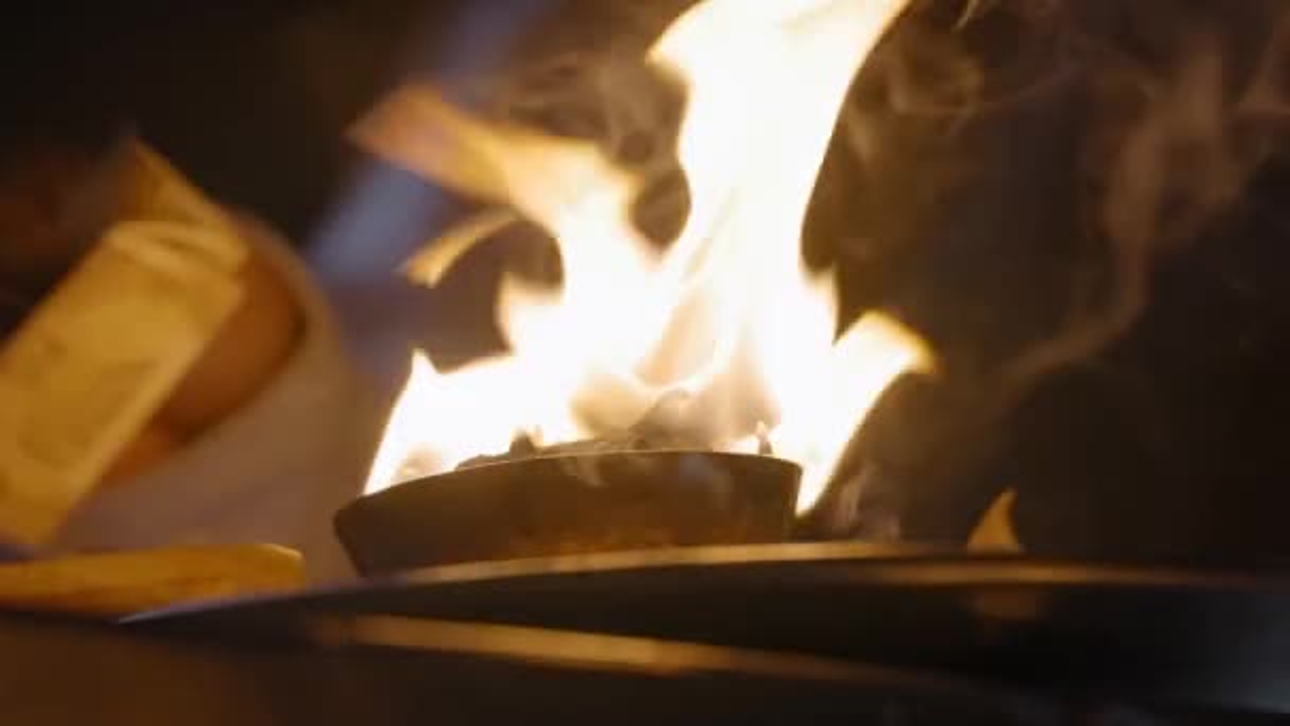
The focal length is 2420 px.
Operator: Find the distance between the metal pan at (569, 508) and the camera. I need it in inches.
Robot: 30.7 in
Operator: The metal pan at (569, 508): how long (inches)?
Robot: 5.9 in
